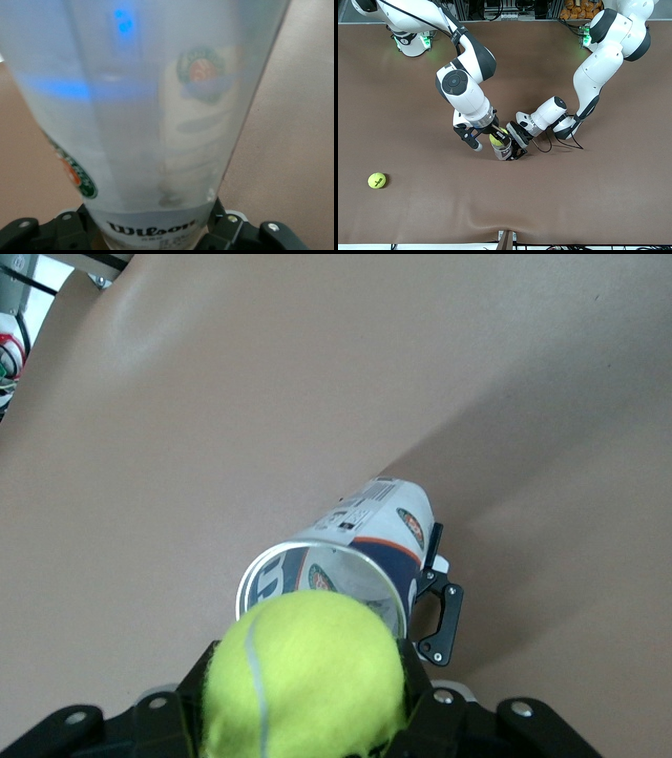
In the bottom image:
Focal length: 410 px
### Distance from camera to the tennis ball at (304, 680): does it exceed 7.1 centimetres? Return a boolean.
True

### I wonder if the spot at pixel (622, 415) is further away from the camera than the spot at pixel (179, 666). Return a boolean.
False

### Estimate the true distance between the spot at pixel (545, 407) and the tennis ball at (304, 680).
roughly 29.3 centimetres

